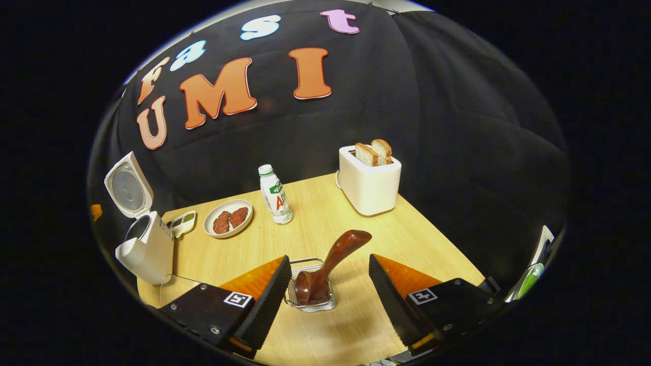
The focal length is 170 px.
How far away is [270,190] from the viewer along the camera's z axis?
412 mm

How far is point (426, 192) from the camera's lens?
801 mm

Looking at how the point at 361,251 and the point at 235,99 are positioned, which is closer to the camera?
the point at 361,251

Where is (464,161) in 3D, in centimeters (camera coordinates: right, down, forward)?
(60.8, -12.8, 51.8)

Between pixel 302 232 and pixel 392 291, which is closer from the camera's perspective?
pixel 392 291

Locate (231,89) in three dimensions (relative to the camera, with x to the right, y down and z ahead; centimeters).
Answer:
(-39.3, -46.1, 47.4)

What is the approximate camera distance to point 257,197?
2.095 ft

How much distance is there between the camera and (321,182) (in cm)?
69.1

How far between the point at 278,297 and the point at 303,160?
0.711 meters

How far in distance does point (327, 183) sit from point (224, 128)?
536mm

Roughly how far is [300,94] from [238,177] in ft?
1.695

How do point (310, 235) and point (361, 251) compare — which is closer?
point (361, 251)

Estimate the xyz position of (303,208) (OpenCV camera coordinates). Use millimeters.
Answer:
(-76, 81, 543)

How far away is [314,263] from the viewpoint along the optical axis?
336mm

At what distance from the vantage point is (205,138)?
55.8cm

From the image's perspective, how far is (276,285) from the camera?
3.71 inches

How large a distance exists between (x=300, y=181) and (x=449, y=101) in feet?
2.701

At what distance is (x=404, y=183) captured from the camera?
3.032 ft

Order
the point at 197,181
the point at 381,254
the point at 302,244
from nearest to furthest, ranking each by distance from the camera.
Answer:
the point at 381,254 < the point at 302,244 < the point at 197,181

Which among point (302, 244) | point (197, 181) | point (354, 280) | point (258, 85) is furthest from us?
point (197, 181)

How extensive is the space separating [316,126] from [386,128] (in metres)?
0.367

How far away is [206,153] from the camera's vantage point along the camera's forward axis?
1.961ft

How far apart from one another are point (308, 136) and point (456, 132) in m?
0.683
